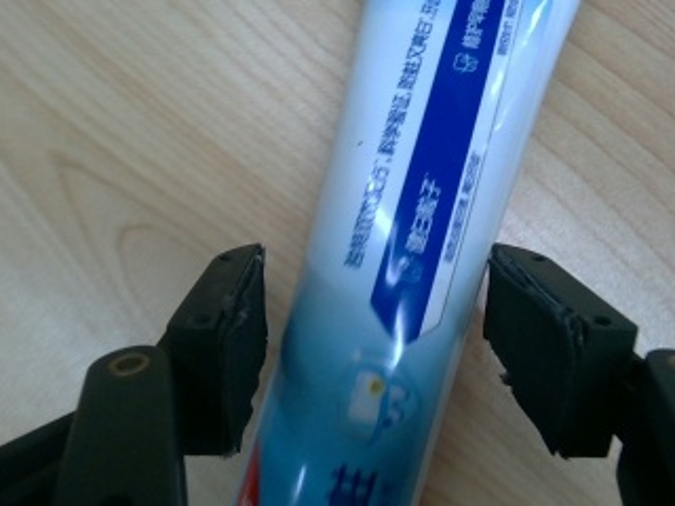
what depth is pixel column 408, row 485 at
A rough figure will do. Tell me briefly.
The camera is 8 cm from pixel column 408, row 485.
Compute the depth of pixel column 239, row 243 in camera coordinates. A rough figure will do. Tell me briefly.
13 cm.
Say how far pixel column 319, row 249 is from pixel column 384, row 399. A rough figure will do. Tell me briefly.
Roughly 3 cm.
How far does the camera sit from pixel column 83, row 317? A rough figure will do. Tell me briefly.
13 cm from the camera.
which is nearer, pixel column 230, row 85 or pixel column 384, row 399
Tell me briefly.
It's pixel column 384, row 399.
